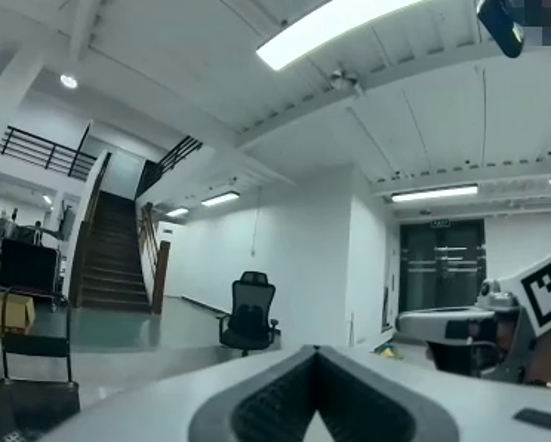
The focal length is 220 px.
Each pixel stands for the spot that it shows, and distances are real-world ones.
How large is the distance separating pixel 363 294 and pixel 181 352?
2446 millimetres

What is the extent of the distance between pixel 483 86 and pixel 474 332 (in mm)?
2321

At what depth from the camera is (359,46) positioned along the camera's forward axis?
1.400m

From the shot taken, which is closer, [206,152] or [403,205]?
[206,152]

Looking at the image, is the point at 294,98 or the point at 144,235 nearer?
the point at 294,98

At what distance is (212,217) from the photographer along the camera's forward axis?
213.68 inches

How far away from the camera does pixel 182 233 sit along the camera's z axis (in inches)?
243.30

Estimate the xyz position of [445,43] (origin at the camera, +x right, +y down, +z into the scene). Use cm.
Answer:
(115.2, -134.4, 111.8)

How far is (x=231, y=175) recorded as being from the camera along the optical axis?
410.8 cm

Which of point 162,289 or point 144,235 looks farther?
point 144,235

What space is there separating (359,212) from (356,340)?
71.39 inches

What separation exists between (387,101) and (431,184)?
1.706 metres

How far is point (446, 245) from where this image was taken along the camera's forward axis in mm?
3875

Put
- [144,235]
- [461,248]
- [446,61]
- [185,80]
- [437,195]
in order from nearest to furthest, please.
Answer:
[446,61] → [185,80] → [437,195] → [461,248] → [144,235]

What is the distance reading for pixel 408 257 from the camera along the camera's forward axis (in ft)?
14.433

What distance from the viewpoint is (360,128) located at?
232.6 cm

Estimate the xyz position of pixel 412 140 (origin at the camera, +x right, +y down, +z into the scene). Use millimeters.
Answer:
(1569, -991, 2263)

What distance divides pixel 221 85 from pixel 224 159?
3.890ft

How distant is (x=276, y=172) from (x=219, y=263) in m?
2.500

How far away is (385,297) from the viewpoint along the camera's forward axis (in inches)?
156.51

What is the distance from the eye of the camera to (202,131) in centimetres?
256.9

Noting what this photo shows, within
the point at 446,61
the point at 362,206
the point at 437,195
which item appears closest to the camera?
the point at 446,61

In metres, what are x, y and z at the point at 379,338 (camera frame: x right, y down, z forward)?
(1.745, 2.043, 3.268)
